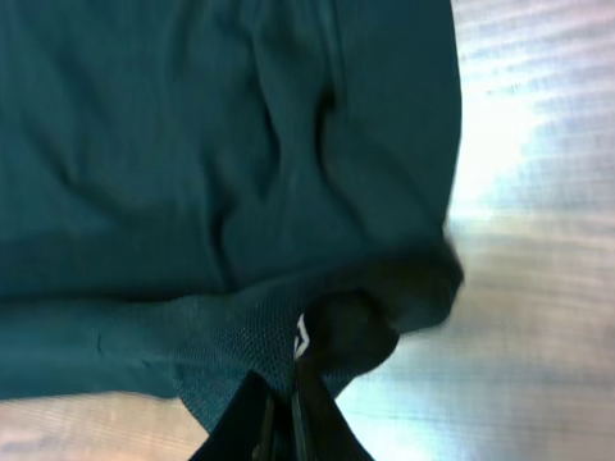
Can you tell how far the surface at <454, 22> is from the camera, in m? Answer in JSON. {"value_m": 0.202}
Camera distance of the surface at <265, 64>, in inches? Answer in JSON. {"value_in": 8.7}
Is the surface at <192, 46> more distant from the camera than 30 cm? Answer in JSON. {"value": false}
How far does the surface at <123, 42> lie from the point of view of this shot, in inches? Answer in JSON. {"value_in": 10.0}
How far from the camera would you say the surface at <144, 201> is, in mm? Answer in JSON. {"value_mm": 255}
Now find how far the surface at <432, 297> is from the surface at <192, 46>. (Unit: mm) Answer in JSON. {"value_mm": 192}
